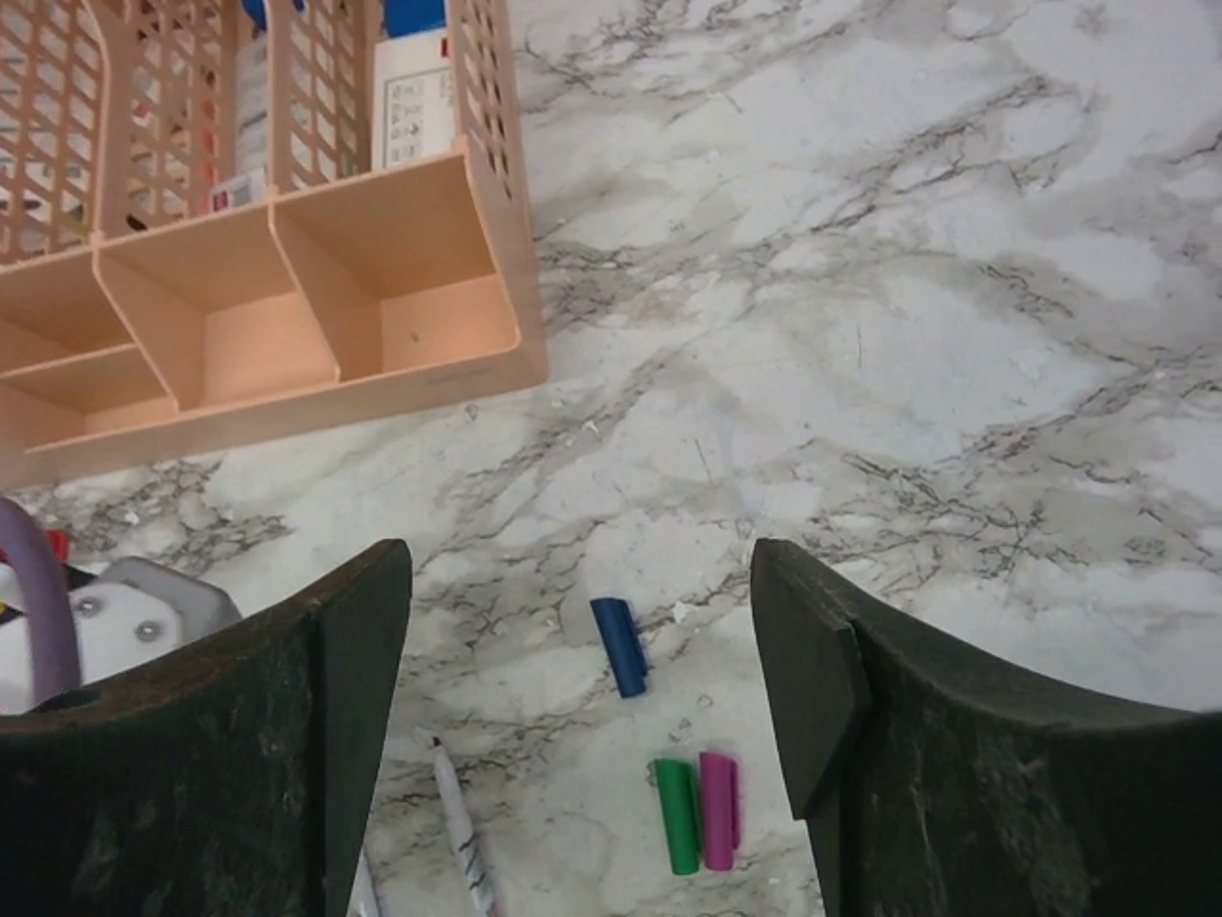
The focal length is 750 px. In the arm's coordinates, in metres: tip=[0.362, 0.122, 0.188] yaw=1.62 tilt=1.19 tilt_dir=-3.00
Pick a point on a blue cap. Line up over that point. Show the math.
Blue cap: pixel (617, 646)
Where the gripper would land: (686, 624)
Error right in the image ~ -0.027 m
Error up in the image ~ -0.009 m
Image right, in the arm's axes = (cos(yaw), sin(yaw)) = (cos(1.62), sin(1.62)) = (-0.049, 0.999)
Image up, in the arm's axes = (-sin(yaw), cos(yaw)) = (-0.999, -0.049)
Move = error right * image right + error up * image up = -0.027 * (-0.049, 0.999) + (-0.009) * (-0.999, -0.049) = (0.010, -0.027) m
Goal = tip + move = (0.362, 0.122) + (0.010, -0.027) = (0.372, 0.095) m
Length of the move = sqrt(0.010**2 + (-0.027)**2) = 0.029 m
Lined up already (within 0.02 m)? 0.029 >= 0.02, so no
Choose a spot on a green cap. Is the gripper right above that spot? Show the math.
Green cap: pixel (676, 816)
Where the gripper would land: (686, 624)
Error right in the image ~ -0.006 m
Error up in the image ~ -0.072 m
Image right, in the arm's axes = (cos(yaw), sin(yaw)) = (cos(1.62), sin(1.62)) = (-0.049, 0.999)
Image up, in the arm's axes = (-sin(yaw), cos(yaw)) = (-0.999, -0.049)
Move = error right * image right + error up * image up = -0.006 * (-0.049, 0.999) + (-0.072) * (-0.999, -0.049) = (0.072, -0.002) m
Goal = tip + move = (0.362, 0.122) + (0.072, -0.002) = (0.434, 0.120) m
Length of the move = sqrt(0.072**2 + (-0.002)**2) = 0.072 m
Lined up (within 0.02 m)? 0.072 >= 0.02, so no
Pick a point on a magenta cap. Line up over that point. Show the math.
Magenta cap: pixel (718, 809)
Where the gripper would land: (686, 624)
Error right in the image ~ 0.010 m
Error up in the image ~ -0.070 m
Image right, in the arm's axes = (cos(yaw), sin(yaw)) = (cos(1.62), sin(1.62)) = (-0.049, 0.999)
Image up, in the arm's axes = (-sin(yaw), cos(yaw)) = (-0.999, -0.049)
Move = error right * image right + error up * image up = 0.010 * (-0.049, 0.999) + (-0.070) * (-0.999, -0.049) = (0.069, 0.013) m
Goal = tip + move = (0.362, 0.122) + (0.069, 0.013) = (0.431, 0.135) m
Length of the move = sqrt(0.069**2 + 0.013**2) = 0.070 m
Lined up already (within 0.02 m)? 0.070 >= 0.02, so no
